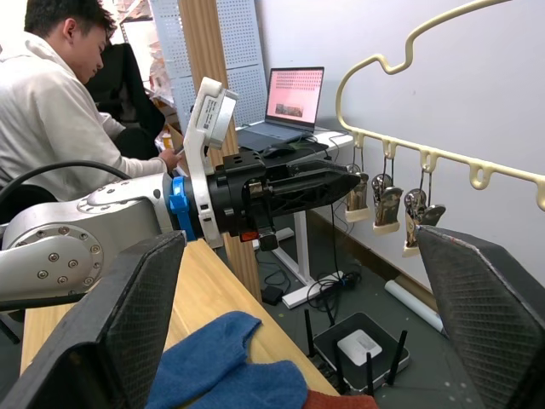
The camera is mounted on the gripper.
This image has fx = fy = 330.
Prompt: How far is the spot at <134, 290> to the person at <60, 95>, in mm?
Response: 949 millimetres.

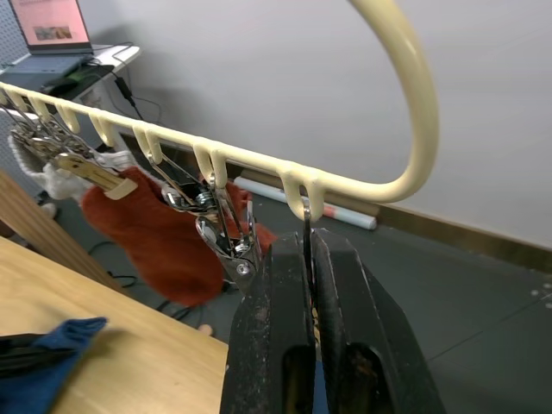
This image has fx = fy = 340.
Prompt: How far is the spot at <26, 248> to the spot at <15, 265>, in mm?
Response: 43 millimetres.

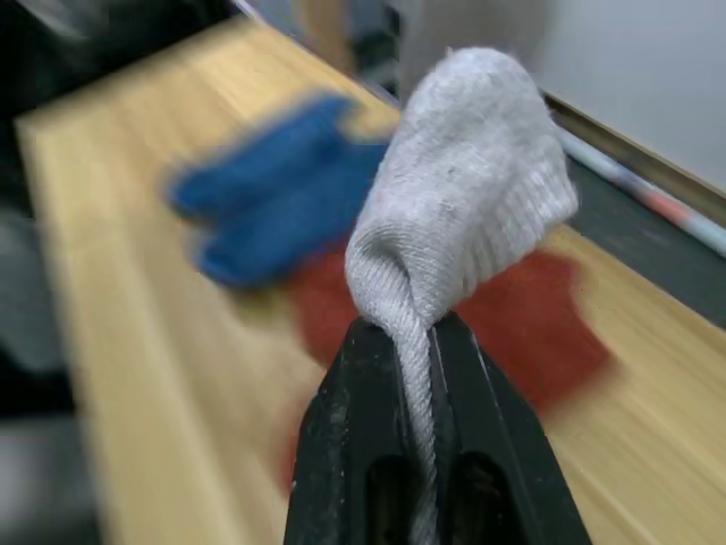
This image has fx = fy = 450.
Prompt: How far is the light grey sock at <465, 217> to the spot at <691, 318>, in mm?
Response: 239 millimetres.

